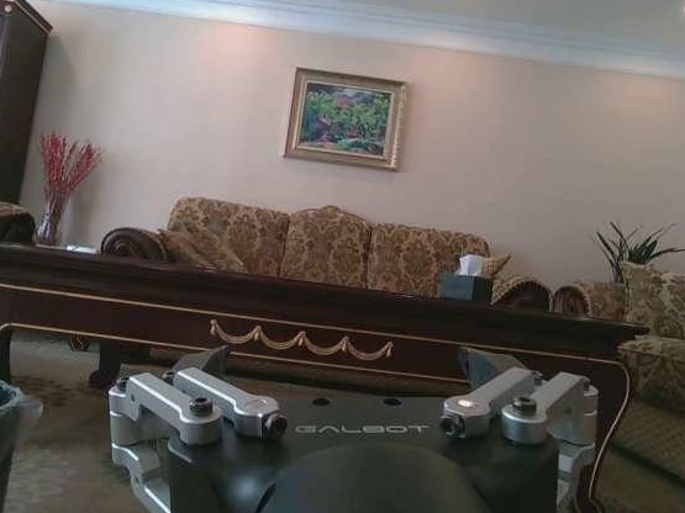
Operator: Depth to pixel x=327, y=85, please. Report lengths in feet.
Robot: It's roughly 11.0 ft from the lens.
Operator: Depth to pixel x=5, y=475, please. Report lengths in feet.
Robot: It's roughly 2.4 ft from the lens.
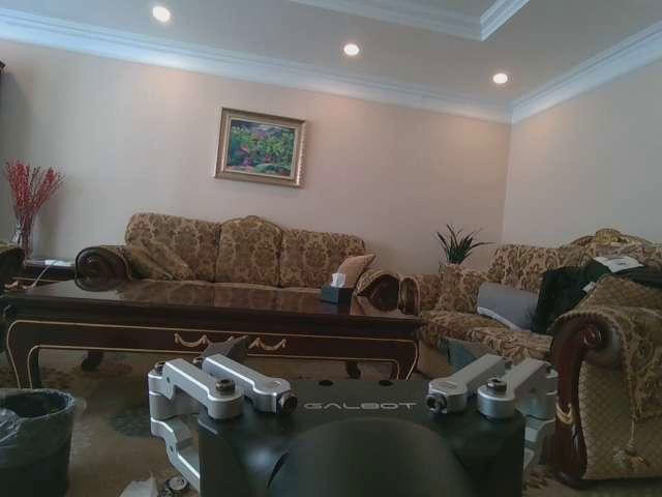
Operator: Depth to pixel x=454, y=209, please. Report lengths in feet.
Robot: It's roughly 13.5 ft from the lens.
Operator: Depth to pixel x=593, y=25, please. Report lengths in feet.
Robot: It's roughly 9.2 ft from the lens.
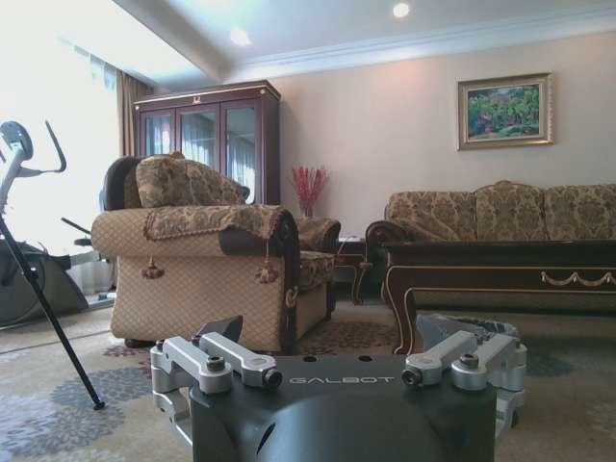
Operator: Depth to pixel x=587, y=53, please. Report lengths in feet.
Robot: It's roughly 10.6 ft from the lens.
Operator: Depth to pixel x=306, y=75, please. Report lengths in feet.
Robot: It's roughly 12.8 ft from the lens.
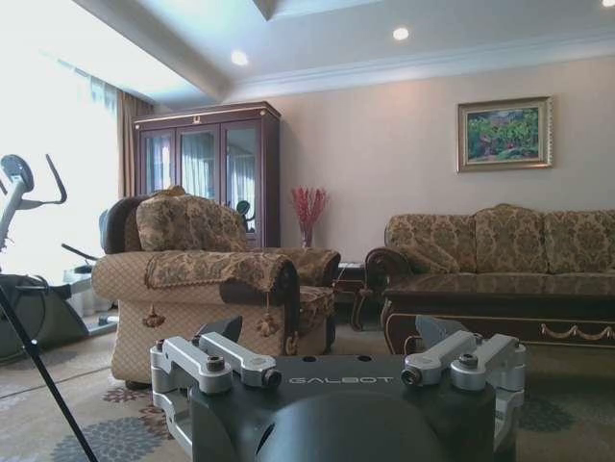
Operator: Depth to pixel x=306, y=201, please. Report lengths in feet.
Robot: It's roughly 12.0 ft from the lens.
Operator: Depth to pixel x=161, y=30, please. Report lengths in feet.
Robot: It's roughly 10.2 ft from the lens.
